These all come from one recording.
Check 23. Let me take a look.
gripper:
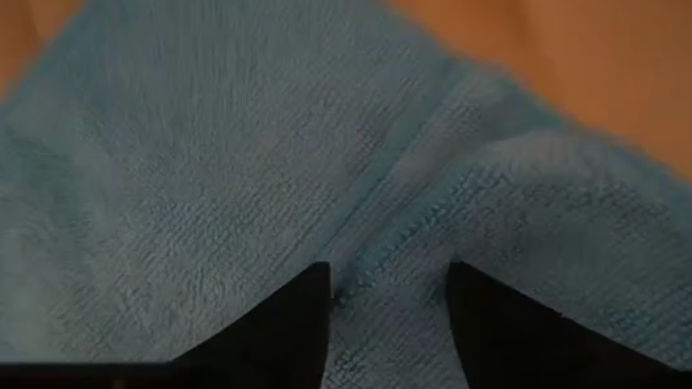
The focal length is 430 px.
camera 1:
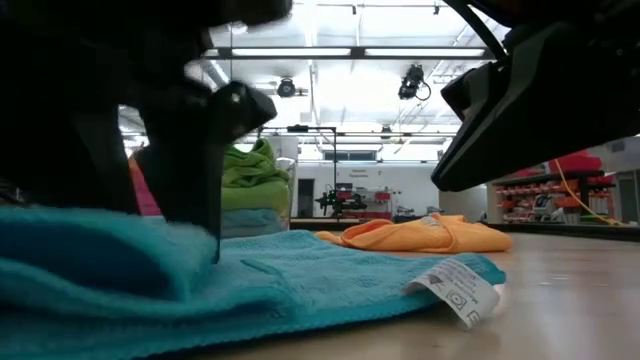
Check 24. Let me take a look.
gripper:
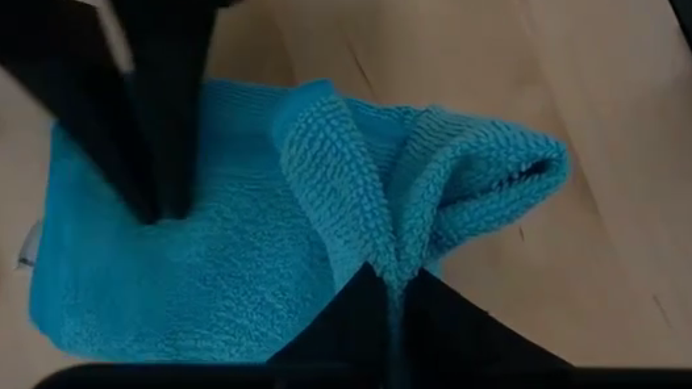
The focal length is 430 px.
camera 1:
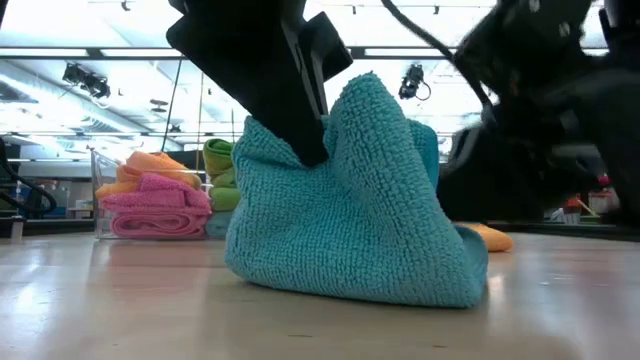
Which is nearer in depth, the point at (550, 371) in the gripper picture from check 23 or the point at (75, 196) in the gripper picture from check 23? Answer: That would be the point at (550, 371) in the gripper picture from check 23.
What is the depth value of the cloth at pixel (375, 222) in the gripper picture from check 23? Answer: It's 4.7 inches away.
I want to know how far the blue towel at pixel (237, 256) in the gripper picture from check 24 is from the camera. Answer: I'd say 5.5 inches.
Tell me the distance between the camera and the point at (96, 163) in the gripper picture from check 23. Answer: The depth is 5.1 inches.
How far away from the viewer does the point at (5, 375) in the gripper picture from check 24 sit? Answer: The camera is 6.4 inches from the point at (5, 375) in the gripper picture from check 24.
